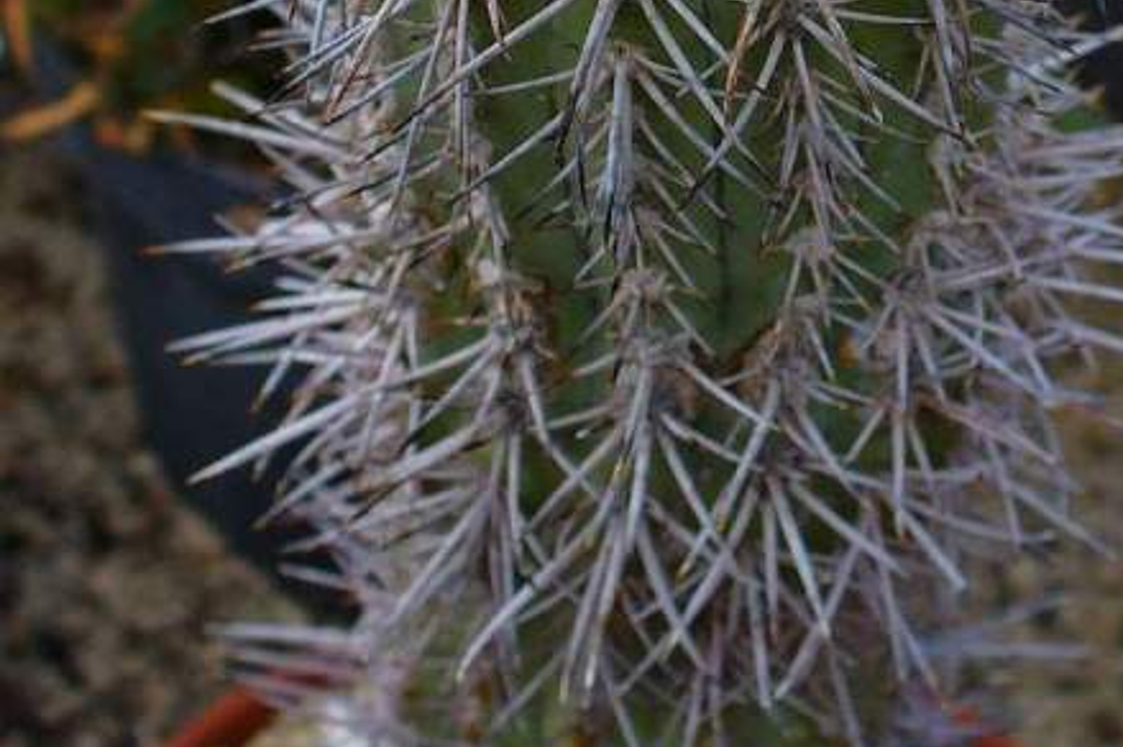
| the black plastic pot at 188,313 depth estimate | 39.9 centimetres |
| the spot at pixel 978,231 depth from viewpoint | 25.8 centimetres |
| the spot at pixel 1,594 distance from lens | 42.0 centimetres |
| range to the spot at pixel 510,477 | 25.4 centimetres |
| dist the spot at pixel 691,14 to the spot at pixel 978,231 | 4.0 centimetres |
| the spot at pixel 691,14 depth value | 23.0 centimetres |
| Euclidean distance the black plastic pot at 188,313 to the spot at pixel 510,477 | 15.3 centimetres |
